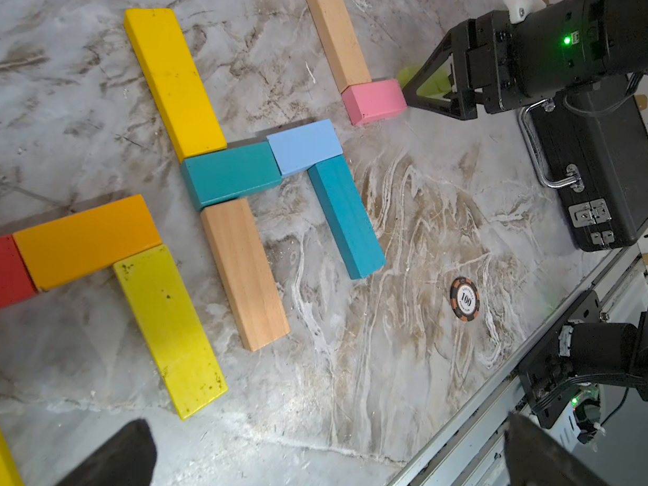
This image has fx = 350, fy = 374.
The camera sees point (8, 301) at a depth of 6.6 inches.
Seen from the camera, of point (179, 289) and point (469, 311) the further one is point (469, 311).
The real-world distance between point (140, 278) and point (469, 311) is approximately 11.5 inches.
